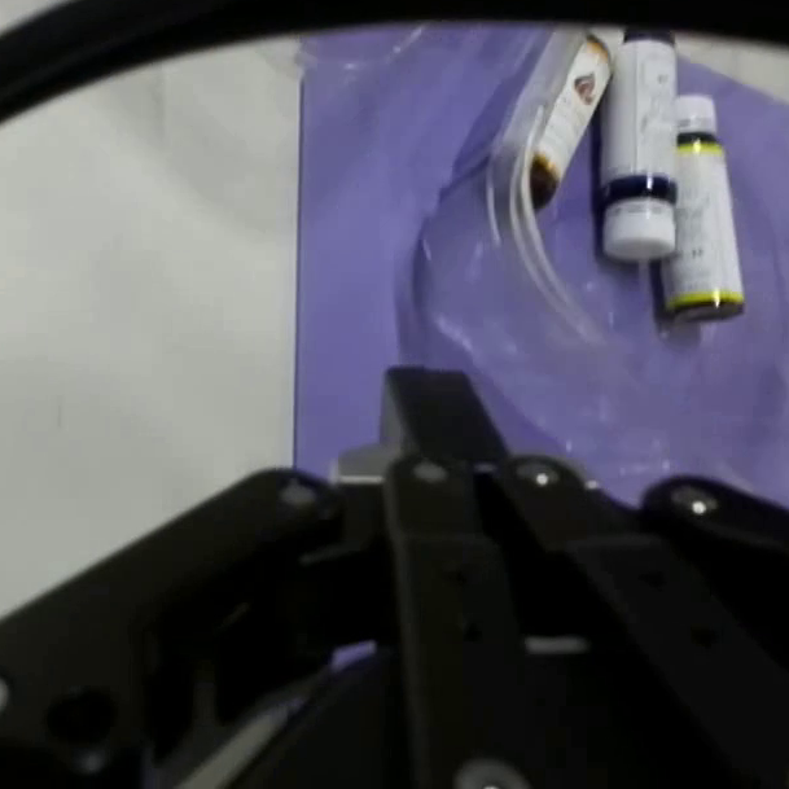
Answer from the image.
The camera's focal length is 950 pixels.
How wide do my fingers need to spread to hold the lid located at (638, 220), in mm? ~23 mm
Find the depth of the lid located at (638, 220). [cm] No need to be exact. ~31 cm
